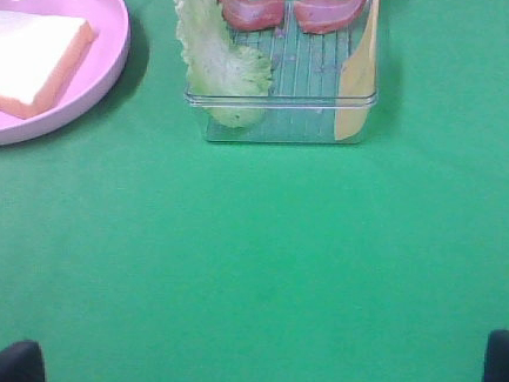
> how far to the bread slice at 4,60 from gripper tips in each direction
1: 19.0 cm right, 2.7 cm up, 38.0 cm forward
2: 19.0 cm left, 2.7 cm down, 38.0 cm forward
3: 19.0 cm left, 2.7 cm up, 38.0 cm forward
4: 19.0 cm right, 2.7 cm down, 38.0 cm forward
3
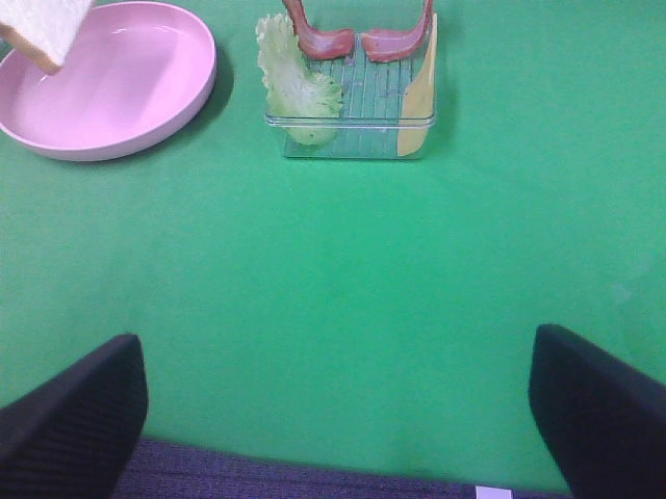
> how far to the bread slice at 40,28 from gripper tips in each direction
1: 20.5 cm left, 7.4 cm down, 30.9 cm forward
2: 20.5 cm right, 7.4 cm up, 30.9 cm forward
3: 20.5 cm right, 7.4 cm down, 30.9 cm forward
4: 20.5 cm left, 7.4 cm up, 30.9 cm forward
4
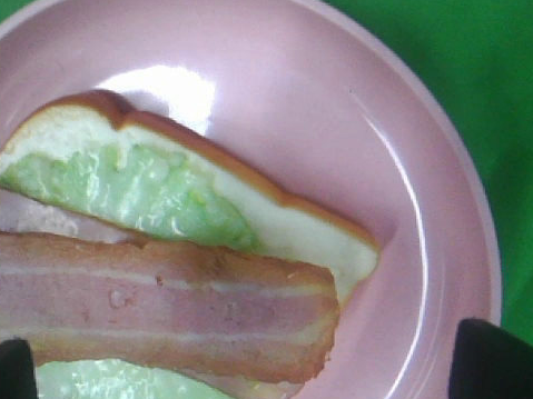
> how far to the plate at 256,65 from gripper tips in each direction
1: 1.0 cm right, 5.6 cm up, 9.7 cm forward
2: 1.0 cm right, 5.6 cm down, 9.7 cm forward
1
